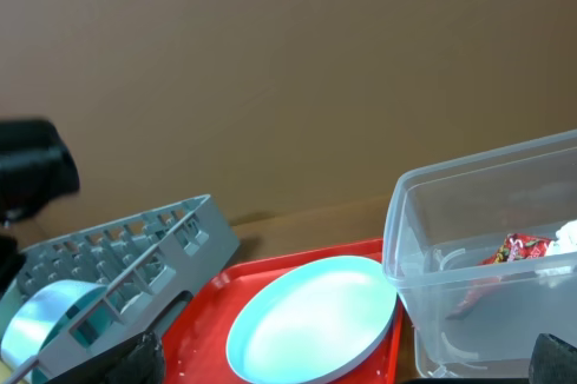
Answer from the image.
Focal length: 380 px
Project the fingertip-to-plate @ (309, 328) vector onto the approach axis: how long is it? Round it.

9 inches

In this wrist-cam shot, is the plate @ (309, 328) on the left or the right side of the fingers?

Left

